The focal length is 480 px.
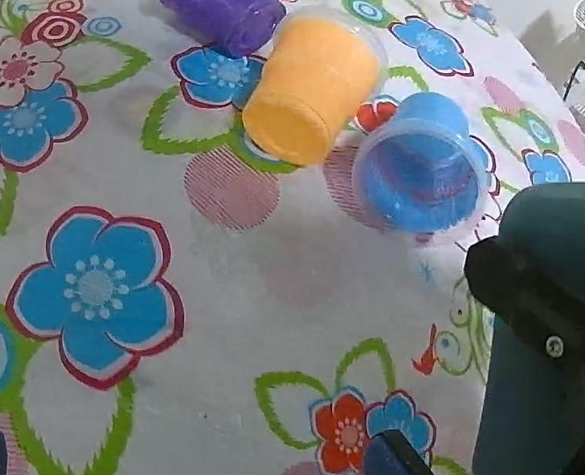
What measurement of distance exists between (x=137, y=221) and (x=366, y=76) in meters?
0.159

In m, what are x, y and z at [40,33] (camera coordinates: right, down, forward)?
(-0.181, -0.164, 0.306)

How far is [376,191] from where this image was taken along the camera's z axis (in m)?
0.291

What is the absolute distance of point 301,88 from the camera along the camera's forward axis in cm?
25.5

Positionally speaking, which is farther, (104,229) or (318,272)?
(318,272)

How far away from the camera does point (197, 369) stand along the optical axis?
214mm

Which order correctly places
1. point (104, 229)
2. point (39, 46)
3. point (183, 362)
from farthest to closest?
point (39, 46) → point (104, 229) → point (183, 362)

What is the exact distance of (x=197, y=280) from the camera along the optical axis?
237 mm

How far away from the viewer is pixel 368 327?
0.252m

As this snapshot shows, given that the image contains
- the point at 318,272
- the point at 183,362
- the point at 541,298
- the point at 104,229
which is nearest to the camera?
the point at 541,298

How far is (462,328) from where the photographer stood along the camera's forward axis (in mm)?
271

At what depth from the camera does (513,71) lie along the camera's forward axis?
1.517 feet

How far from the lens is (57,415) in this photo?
18.3cm

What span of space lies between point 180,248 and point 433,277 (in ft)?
0.495

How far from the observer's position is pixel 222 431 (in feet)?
0.667

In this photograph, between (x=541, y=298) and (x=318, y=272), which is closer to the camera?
(x=541, y=298)

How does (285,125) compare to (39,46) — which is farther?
(39,46)

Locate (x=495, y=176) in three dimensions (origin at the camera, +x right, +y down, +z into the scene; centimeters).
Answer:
(16.2, -5.1, 35.3)

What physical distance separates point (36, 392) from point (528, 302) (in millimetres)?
198

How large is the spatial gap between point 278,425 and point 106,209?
0.144m

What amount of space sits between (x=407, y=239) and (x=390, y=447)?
19.7 cm

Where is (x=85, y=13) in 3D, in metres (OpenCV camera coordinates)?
(-0.154, -0.186, 0.328)

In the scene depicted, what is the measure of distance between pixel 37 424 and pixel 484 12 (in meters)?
0.630
